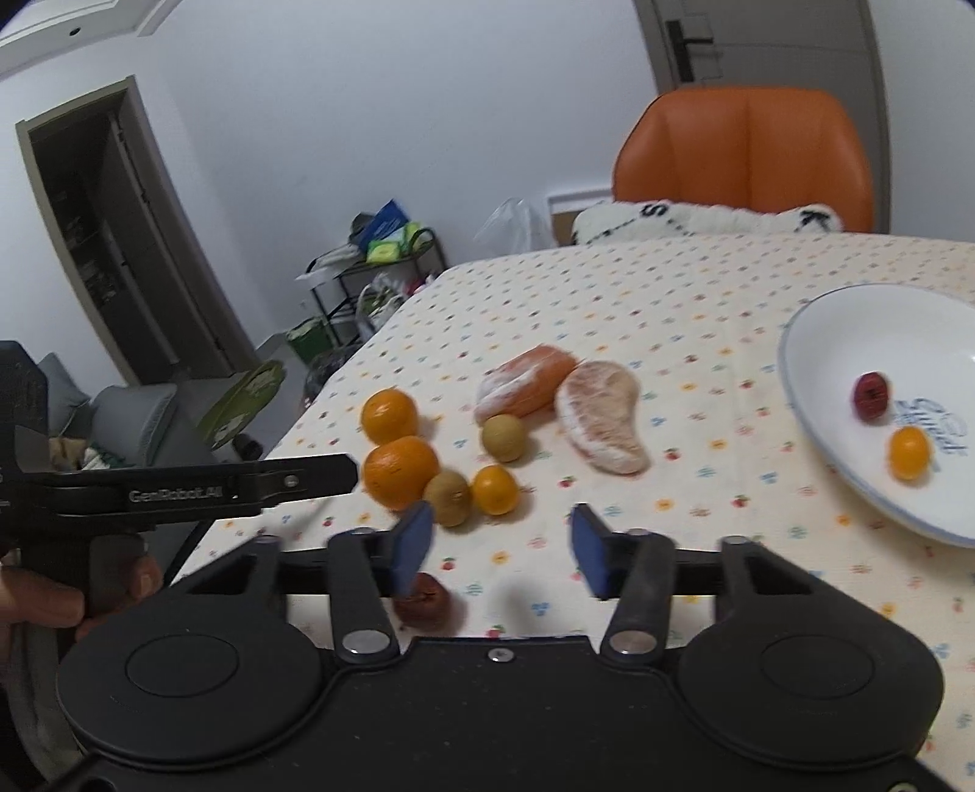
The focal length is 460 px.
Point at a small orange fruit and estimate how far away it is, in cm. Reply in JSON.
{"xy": [492, 488], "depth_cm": 22.0}
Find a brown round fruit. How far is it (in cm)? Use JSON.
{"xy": [448, 490], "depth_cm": 22.1}
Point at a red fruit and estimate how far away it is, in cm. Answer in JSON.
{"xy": [871, 392], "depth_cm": 17.9}
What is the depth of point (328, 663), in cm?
5.3
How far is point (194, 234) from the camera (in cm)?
205.1
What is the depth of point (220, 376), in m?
2.648
